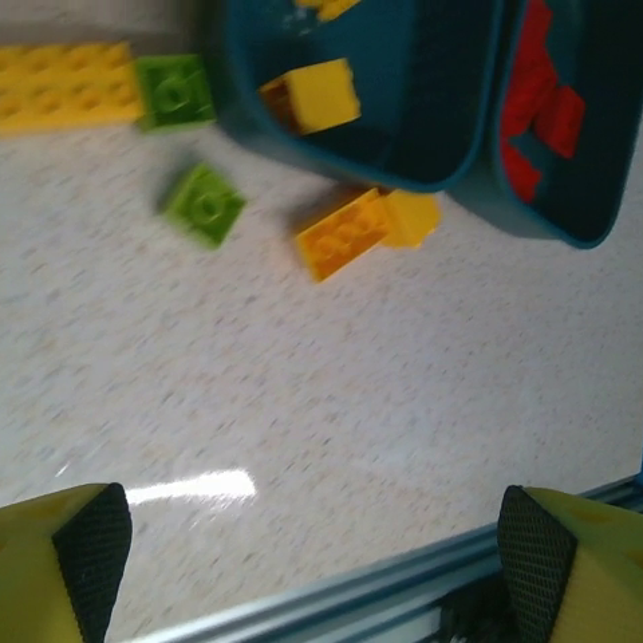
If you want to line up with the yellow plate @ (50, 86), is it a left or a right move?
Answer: left
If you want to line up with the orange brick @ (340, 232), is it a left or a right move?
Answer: right
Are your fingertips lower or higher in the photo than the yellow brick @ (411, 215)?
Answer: lower
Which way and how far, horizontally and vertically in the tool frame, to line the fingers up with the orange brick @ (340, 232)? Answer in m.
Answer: right 0.015, down 0.021
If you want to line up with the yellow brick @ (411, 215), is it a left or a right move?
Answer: right
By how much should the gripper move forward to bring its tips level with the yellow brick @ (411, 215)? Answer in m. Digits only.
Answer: 0.252
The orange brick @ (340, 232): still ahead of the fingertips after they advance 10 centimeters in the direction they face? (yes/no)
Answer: yes
